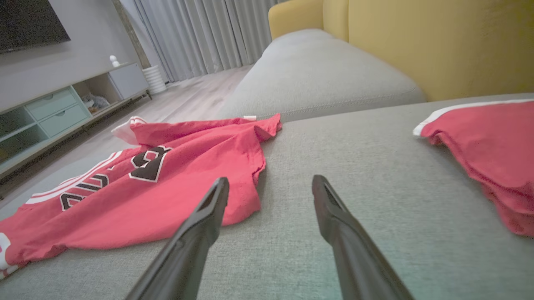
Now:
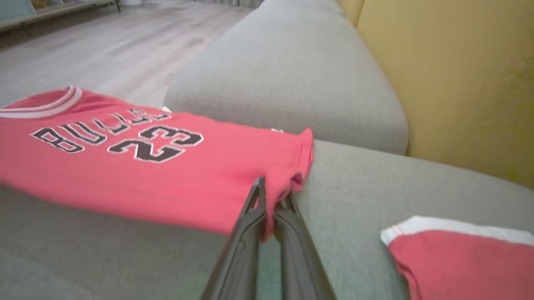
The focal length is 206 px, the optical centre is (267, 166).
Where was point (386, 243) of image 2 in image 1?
[418, 134]
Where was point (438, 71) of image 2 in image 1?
[427, 37]
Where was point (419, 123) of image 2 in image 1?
[430, 83]
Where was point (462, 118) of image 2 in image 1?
[463, 61]
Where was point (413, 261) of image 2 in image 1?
[439, 127]
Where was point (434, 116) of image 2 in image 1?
[440, 71]
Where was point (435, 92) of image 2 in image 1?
[432, 53]
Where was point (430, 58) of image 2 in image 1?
[418, 32]
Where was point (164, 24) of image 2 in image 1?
[188, 97]
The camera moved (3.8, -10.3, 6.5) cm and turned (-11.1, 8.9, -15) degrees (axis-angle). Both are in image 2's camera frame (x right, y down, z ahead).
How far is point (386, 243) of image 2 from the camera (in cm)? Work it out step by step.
Match in image 1: (418, 134)
Lens distortion: small
Corrected for the turn = (418, 134) rotated by (11.1, -8.9, 15) degrees = (385, 131)
Parallax in y = 131 - 243 = -112 px
Pixels from centre = 131 - 166 = -35 px
Depth = (focal length * move down - pixels from centre * move ahead) / parallax = (206 * (-10.3) - (-35) * 6.5) / (-112) = (-2121.8 - (-227.5)) / (-112) = -1894.3 / (-112) = 16.9 cm
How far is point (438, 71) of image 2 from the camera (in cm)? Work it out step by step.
Match in image 1: (427, 37)
Lens distortion: too large to triangulate
Depth ≈ 40.8 cm
